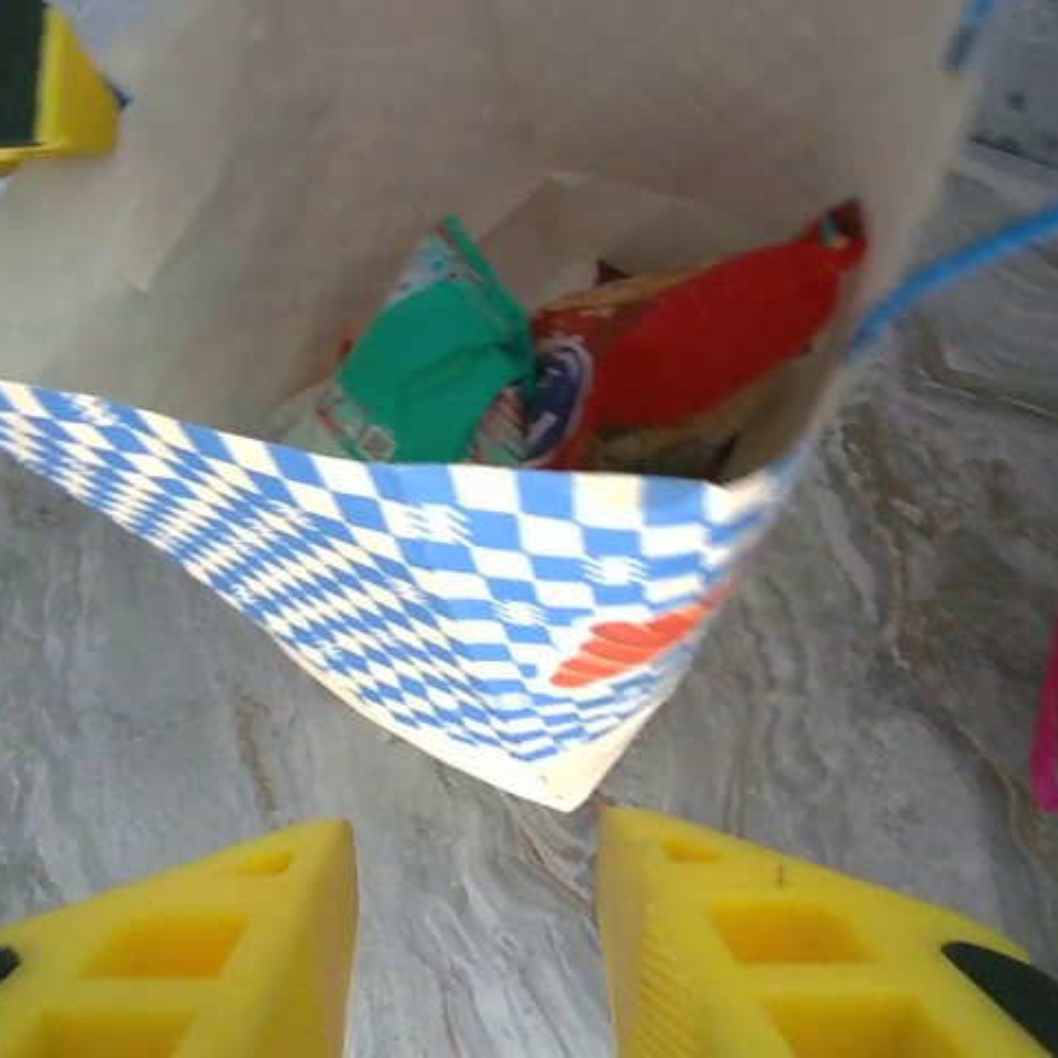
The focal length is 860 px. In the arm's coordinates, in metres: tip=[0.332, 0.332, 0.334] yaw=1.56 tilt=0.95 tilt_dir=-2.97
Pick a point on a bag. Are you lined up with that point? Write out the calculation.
Bag: at (144, 298)
Spot straight below the gripper: (657, 944)
Gap right in the image ≈ -0.134 m
Gap up in the image ≈ 0.191 m
Image right, in the arm's axes = (cos(yaw), sin(yaw)) = (cos(1.56), sin(1.56)) = (0.011, 1.000)
Image up, in the arm's axes = (-sin(yaw), cos(yaw)) = (-1.000, 0.011)
Move = gap right × image right + gap up × image up = -0.134 × (0.011, 1.000) + 0.191 × (-1.000, 0.011) = (-0.192, -0.132) m
Target = tip + move = (0.332, 0.332) + (-0.192, -0.132) = (0.140, 0.200) m
Length of the move = √((-0.192)² + (-0.132)²) = 0.233 m
Lined up (within 0.02 m)? 0.233 ≥ 0.02, so no
